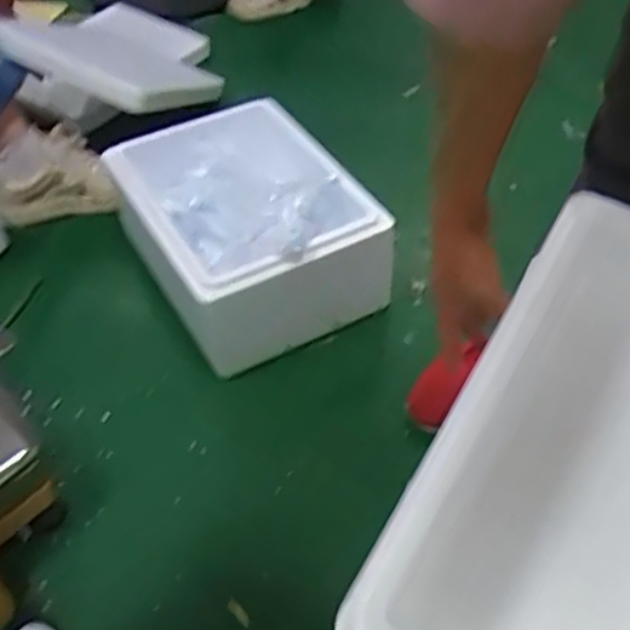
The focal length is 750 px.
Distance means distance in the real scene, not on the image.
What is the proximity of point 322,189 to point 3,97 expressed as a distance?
50.7 centimetres

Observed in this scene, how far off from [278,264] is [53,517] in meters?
0.370

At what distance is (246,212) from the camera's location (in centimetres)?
98.1

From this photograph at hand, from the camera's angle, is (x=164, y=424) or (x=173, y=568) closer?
(x=173, y=568)

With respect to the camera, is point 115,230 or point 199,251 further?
point 115,230

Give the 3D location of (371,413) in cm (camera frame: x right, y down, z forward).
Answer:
(6.9, 12.1, 90.6)

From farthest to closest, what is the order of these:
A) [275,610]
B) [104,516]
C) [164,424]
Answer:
[164,424] → [104,516] → [275,610]

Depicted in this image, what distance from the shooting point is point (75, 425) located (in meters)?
0.893

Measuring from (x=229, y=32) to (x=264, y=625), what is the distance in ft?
4.105

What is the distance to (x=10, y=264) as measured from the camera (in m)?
1.120

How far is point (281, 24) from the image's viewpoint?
1.676 meters

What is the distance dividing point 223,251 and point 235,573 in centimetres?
40.6

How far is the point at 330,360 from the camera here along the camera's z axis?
38.43 inches

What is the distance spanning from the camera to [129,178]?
1023 millimetres

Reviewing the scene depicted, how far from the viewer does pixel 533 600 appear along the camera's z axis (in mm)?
533

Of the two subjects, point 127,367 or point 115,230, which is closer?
point 127,367

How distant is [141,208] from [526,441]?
24.90 inches

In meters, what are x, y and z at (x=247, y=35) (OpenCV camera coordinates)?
(-0.139, -0.582, 1.618)

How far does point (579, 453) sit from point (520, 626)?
14.2 centimetres

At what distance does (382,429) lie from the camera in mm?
877

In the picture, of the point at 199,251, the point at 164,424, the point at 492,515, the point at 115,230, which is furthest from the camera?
the point at 115,230

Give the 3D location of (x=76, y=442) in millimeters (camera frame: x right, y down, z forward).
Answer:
(-276, 149, 871)

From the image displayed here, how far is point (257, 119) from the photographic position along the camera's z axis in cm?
107.4
